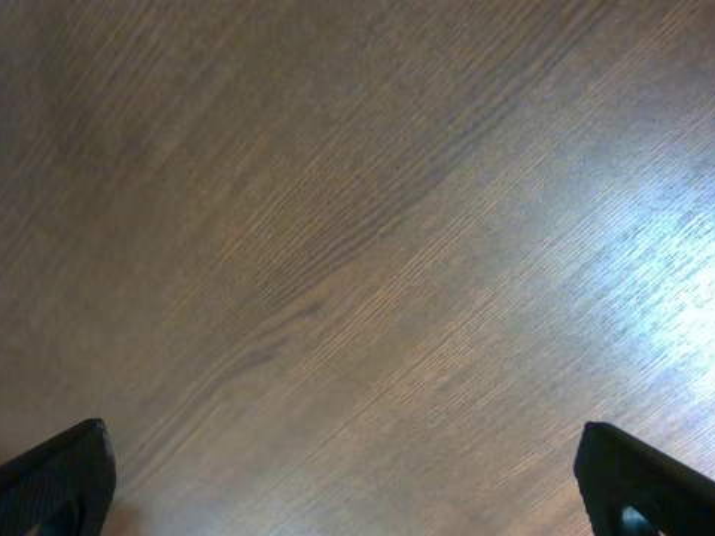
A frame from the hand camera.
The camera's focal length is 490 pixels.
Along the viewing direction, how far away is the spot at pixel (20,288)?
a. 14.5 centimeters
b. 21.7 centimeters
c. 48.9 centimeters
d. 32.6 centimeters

d.

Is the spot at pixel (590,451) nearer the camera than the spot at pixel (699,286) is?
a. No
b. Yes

b.

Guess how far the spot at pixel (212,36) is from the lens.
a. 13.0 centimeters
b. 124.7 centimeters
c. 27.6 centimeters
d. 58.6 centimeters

c.

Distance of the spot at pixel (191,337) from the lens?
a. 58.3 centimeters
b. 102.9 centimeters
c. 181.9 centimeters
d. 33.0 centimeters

d.

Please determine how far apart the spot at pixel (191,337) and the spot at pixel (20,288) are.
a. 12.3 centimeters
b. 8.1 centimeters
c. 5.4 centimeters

a.

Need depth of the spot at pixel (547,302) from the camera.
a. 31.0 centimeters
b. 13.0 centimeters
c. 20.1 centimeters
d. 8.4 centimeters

a.

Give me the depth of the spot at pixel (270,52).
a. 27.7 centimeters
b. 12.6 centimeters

a.

